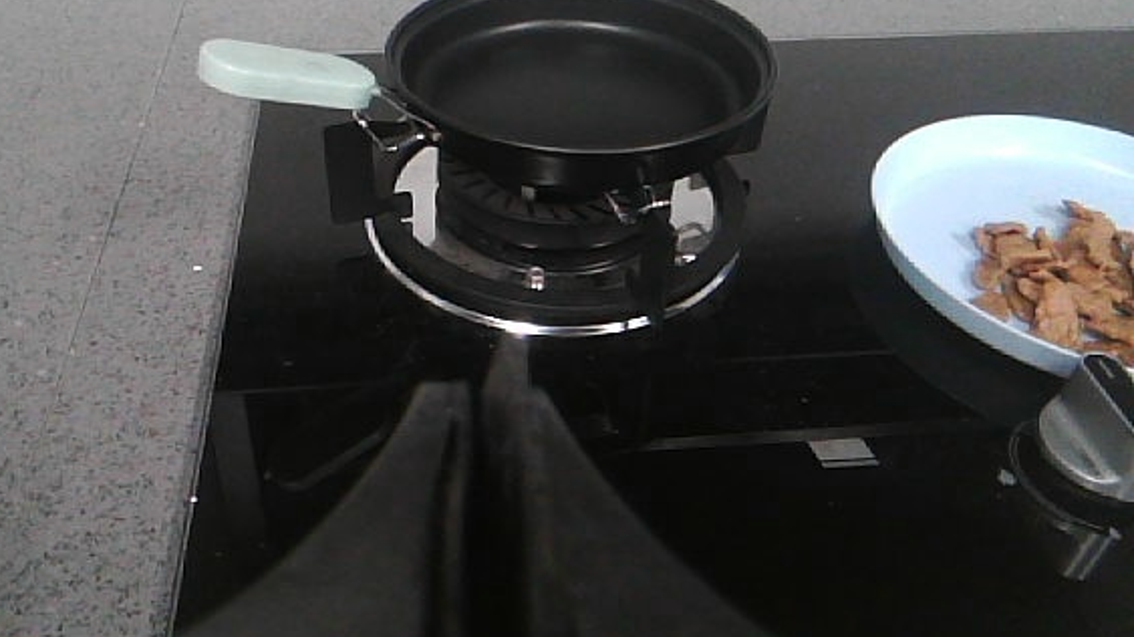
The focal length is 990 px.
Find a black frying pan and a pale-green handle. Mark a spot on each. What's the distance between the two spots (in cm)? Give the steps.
Black frying pan: at (577, 83), depth ≈ 46.3 cm
Pale-green handle: at (244, 69), depth ≈ 34.1 cm
Difference in the image plane ≈ 12.6 cm
Depth difference = 46.3 - 34.1 = 12.2 cm
Distance = √(difference in the image plane² + depth difference²) = √(12.6² + 12.2²) = 17.5 cm
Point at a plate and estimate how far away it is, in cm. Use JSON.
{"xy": [953, 176], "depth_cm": 48.8}
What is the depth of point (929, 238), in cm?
45.1
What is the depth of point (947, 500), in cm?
34.5
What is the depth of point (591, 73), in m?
0.469
